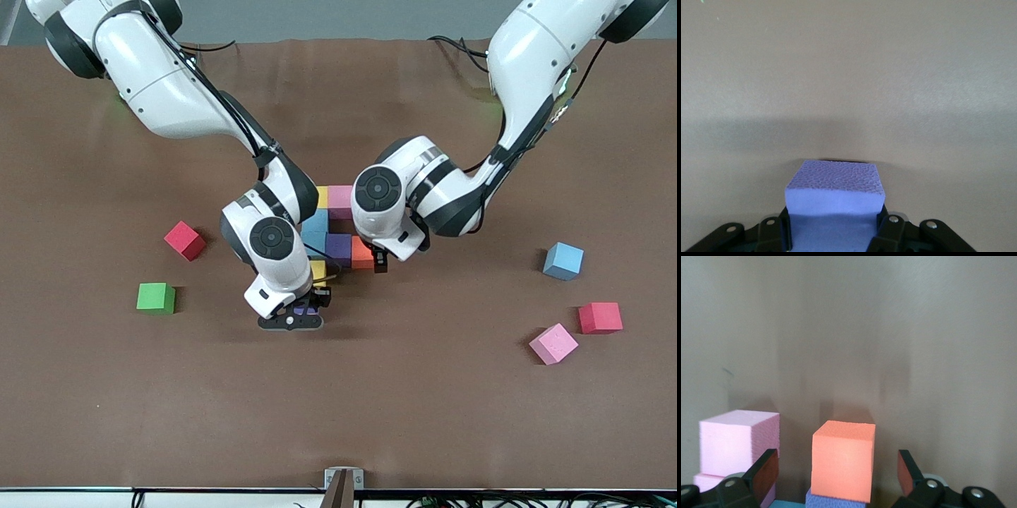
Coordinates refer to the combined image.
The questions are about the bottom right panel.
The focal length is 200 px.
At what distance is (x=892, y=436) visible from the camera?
0.801 feet

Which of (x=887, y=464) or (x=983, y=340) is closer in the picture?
(x=983, y=340)

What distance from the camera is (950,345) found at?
0.742ft

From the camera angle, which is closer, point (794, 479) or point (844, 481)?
point (844, 481)

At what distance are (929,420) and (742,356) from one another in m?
0.248

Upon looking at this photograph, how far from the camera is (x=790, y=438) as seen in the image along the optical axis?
0.265m

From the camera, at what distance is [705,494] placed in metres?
0.102

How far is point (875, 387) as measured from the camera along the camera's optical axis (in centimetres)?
24.3

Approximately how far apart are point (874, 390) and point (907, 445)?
0.077m

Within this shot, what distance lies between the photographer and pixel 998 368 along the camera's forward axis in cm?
22.0

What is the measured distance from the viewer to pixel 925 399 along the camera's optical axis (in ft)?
0.770

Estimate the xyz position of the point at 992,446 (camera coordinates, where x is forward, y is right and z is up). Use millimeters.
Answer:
(227, 160, -70)

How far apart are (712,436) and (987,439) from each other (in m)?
0.300

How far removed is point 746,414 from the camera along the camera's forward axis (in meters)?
0.250

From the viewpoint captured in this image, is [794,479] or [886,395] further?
[794,479]

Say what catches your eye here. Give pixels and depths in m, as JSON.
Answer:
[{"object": "orange cube", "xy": [842, 460], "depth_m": 0.189}]

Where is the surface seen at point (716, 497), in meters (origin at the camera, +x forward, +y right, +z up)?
(0.098, -0.065, -0.055)

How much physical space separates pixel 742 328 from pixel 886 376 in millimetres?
195
